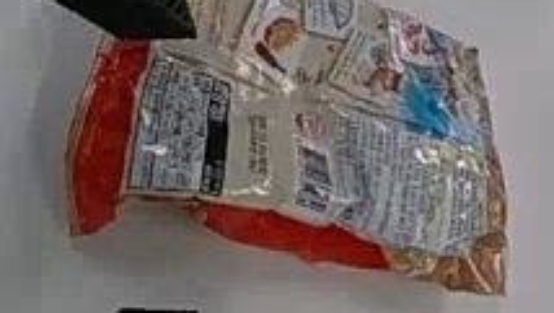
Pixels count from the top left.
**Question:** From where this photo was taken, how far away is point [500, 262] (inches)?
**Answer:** about 10.7 in

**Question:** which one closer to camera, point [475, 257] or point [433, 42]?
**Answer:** point [475, 257]

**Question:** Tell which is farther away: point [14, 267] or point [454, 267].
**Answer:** point [454, 267]

